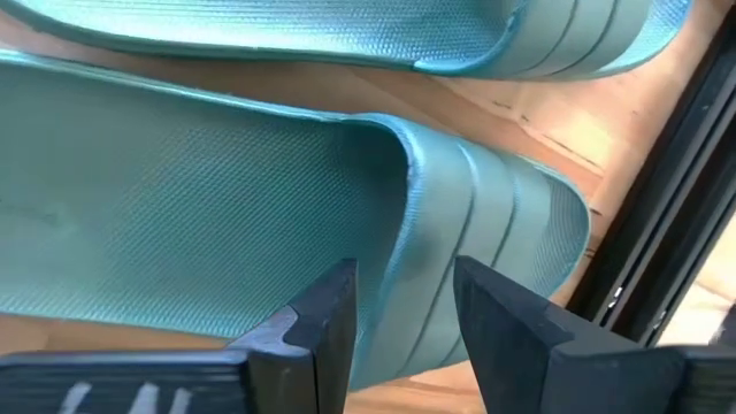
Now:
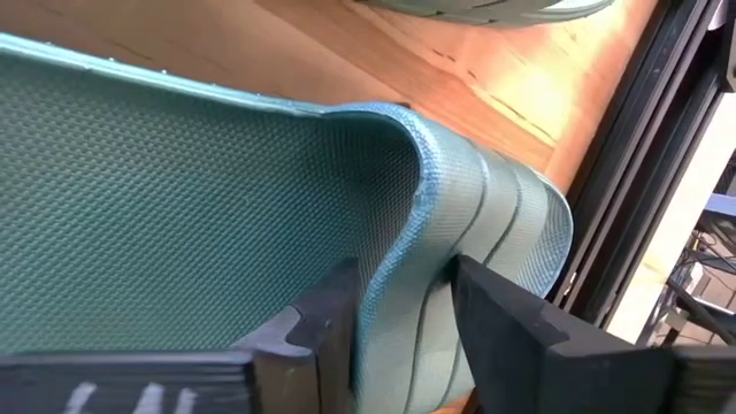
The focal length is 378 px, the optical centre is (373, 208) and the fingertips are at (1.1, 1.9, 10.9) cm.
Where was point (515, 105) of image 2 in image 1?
[564, 141]
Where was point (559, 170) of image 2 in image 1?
[608, 195]
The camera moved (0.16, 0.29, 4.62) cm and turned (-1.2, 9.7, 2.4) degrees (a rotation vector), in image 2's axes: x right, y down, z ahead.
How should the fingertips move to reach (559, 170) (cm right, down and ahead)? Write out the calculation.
In image 1: (608, 195)
Lens distortion: small
With the camera's turn undone = (608, 195) rotated by (1.2, -9.7, -2.4) degrees = (526, 181)
Shift in x = 526 − 559 = -33 px
Pixels from centre = 526 − 373 = 153 px
Depth = (focal length × move right − pixels from centre × move ahead) ÷ shift = (378 × 0.16 − 153 × 4.62) ÷ (-33) = (60.48 − 706.86) ÷ (-33) = -646.38 ÷ (-33) = 19.6 cm
Right of the camera = (x − centre x) × depth ÷ focal length = (559 − 373) × 19.6 ÷ 378 = 9.6 cm
Down from the camera = (y − centre y) × depth ÷ focal length = (170 − 208) × 19.6 ÷ 378 = -2.0 cm
From the fingertips = (right, down, depth) − fingertips = (9.6, -2.0, 19.6) − (1.1, 1.9, 10.9) = (8.5, -3.9, 8.7) cm
Between the fingers? no
